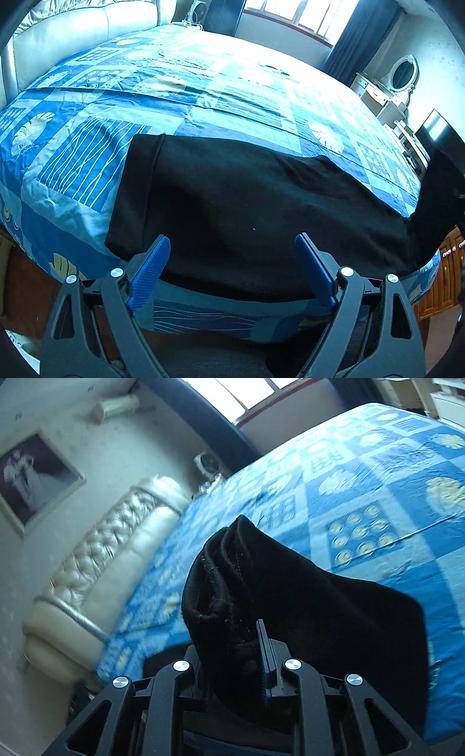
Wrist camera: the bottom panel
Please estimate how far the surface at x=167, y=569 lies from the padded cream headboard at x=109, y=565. around 0.54 m
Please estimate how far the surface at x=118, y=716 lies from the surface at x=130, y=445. around 2.79 m
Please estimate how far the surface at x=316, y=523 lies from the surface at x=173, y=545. around 1.03 m
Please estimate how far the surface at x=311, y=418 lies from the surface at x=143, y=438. around 2.33 m
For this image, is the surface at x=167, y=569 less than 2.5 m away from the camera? yes
